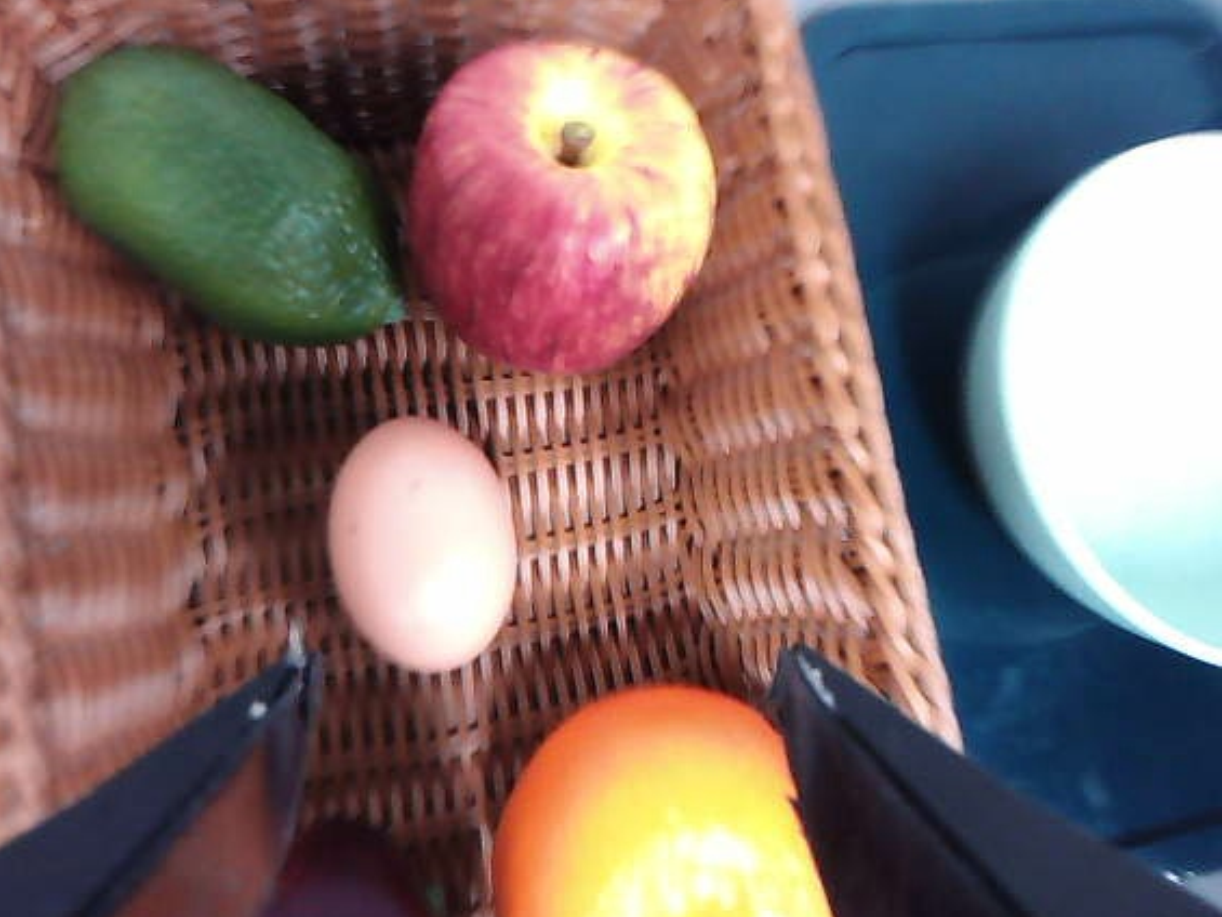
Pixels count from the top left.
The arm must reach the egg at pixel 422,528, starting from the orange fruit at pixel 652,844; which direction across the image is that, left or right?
left

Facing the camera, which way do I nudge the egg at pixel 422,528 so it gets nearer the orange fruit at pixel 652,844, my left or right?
left

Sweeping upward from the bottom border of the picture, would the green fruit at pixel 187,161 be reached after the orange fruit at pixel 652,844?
yes

